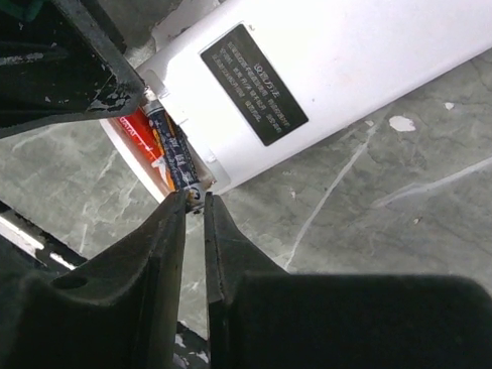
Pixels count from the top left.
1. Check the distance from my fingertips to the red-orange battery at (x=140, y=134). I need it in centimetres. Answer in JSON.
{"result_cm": 3.3}
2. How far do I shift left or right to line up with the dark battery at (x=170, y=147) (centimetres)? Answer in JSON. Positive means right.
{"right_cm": -0.8}
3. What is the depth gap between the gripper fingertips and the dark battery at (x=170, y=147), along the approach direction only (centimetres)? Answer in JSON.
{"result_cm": 1.7}
